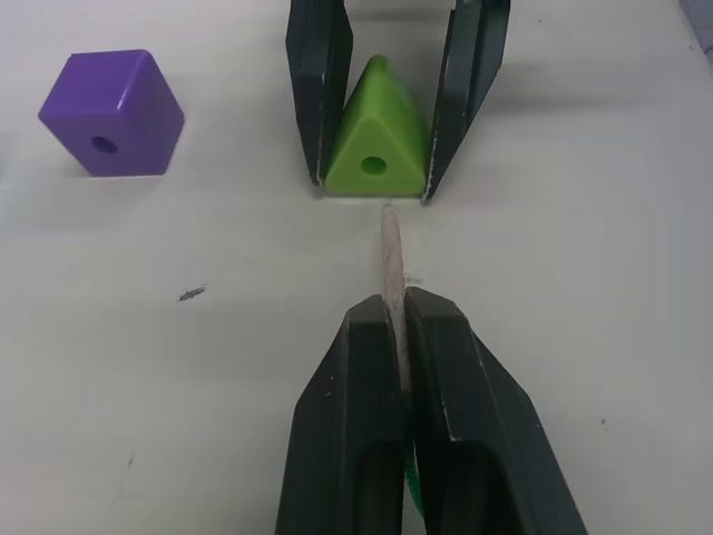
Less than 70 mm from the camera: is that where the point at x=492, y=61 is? no
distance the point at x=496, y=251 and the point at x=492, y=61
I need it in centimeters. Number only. 5.1
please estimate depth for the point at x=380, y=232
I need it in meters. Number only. 0.129
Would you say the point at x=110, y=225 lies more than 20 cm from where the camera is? no
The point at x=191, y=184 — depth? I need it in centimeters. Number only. 14.8
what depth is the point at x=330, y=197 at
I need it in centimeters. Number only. 13.8
